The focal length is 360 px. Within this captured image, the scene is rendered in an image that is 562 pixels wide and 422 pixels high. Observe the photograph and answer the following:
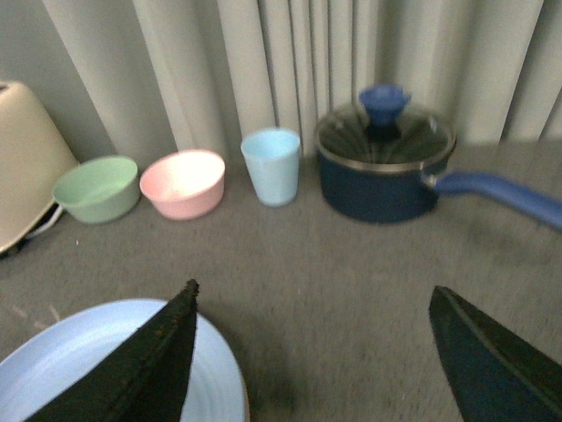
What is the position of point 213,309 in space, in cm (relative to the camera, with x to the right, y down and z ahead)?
(-6.9, 10.1, 37.0)

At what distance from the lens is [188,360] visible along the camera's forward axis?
92mm

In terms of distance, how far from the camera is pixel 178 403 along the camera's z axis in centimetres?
9.1

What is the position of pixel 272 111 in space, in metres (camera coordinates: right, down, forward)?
(-0.012, -0.145, 0.533)

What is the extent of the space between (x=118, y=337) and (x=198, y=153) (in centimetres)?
28.7

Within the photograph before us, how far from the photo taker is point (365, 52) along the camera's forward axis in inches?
18.63

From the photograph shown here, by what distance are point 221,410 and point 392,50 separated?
18.95 inches

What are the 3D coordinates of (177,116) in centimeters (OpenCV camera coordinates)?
(-15.4, -14.0, 53.7)

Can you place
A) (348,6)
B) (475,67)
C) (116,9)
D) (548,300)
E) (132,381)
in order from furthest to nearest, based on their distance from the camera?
1. (475,67)
2. (116,9)
3. (348,6)
4. (548,300)
5. (132,381)

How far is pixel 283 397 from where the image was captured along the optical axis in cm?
29.4

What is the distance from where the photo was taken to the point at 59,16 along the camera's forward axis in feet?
1.48

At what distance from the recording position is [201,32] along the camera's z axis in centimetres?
48.5

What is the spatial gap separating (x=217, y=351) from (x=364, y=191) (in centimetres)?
23.3

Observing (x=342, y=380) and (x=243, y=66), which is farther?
(x=243, y=66)

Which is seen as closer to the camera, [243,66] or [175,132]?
[243,66]

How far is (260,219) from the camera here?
47.4cm

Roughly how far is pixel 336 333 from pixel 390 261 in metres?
0.11

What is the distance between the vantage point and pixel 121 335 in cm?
33.3

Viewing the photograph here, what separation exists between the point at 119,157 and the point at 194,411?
44.3 cm

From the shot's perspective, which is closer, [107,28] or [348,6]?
[348,6]

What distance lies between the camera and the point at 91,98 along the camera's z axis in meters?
0.53

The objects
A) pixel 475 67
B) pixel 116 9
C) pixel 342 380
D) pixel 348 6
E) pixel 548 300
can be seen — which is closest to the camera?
pixel 342 380

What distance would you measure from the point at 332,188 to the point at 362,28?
20.4 centimetres
